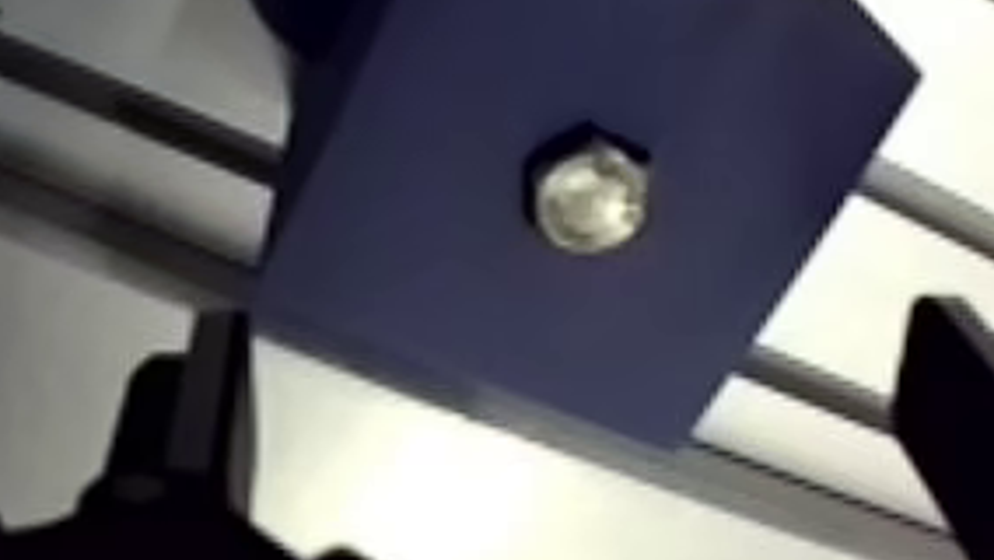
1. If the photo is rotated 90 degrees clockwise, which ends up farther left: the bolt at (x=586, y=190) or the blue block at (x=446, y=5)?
the bolt
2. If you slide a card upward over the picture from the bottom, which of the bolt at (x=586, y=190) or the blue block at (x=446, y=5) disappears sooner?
the bolt
